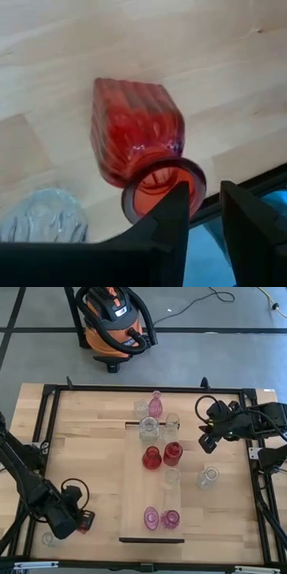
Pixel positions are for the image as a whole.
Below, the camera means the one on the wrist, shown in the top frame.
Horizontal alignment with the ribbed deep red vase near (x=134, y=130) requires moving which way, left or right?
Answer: left
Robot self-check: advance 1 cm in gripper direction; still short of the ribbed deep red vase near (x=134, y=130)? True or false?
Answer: true
